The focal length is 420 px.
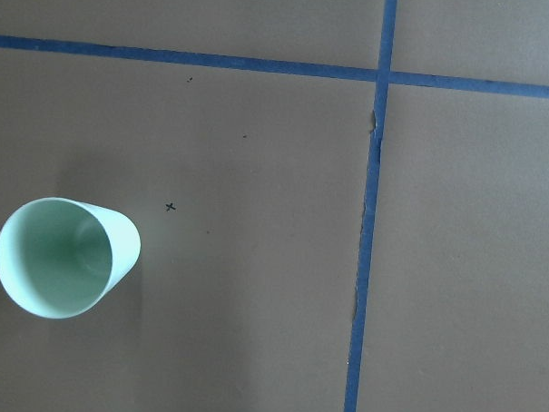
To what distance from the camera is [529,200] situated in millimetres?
347

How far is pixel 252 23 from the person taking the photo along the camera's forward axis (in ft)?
1.132

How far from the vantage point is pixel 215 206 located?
34.9 centimetres

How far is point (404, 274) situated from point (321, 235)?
0.076 m

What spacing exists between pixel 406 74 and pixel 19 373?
407 mm

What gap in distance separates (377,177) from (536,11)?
0.627 ft

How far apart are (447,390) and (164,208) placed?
0.283 meters

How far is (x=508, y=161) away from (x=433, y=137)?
0.217 feet

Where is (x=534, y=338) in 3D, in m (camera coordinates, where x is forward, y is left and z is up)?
(0.350, -0.219, -0.111)

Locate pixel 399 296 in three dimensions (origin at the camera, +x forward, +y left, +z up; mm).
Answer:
(350, -105, -76)

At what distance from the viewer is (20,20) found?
1.137 feet

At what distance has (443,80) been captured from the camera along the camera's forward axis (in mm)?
344

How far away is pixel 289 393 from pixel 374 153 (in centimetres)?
21.3

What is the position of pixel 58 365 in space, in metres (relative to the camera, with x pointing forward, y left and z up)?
(0.353, 0.180, -0.133)

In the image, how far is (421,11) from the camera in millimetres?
343

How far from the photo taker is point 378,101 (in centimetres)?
34.5

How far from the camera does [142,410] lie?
0.354 m

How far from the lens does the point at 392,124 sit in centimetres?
34.6
